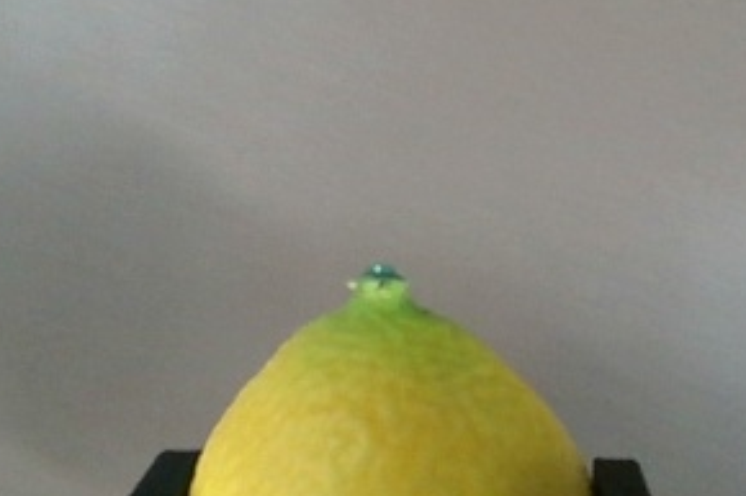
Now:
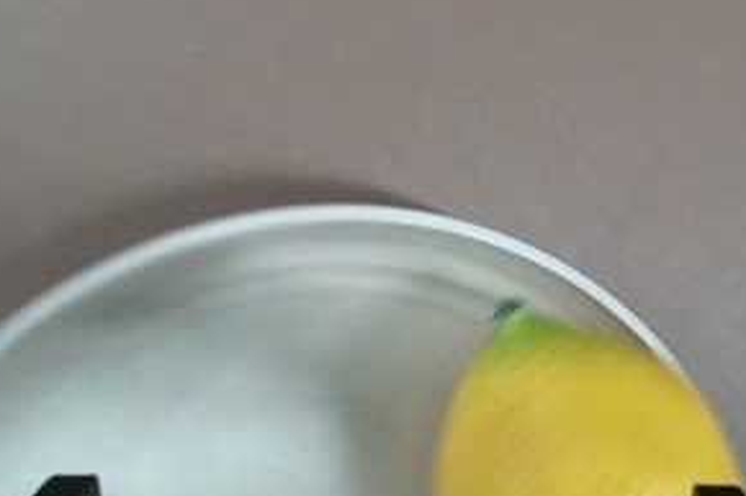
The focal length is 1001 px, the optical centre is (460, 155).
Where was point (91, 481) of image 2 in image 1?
on the gripper
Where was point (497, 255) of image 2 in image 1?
out of view
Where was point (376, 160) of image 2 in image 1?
out of view
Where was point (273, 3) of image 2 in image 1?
out of view
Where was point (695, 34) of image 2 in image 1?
out of view
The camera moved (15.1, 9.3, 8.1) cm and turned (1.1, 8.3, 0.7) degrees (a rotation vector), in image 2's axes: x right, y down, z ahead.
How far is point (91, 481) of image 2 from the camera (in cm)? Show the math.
Same point in image 1: it moves with the camera, so can't triangulate
Depth by eye ≈ 14.8 cm
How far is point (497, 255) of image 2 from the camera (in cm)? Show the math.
Same point in image 1: out of view, so can't triangulate
Depth by eye ≈ 21.4 cm
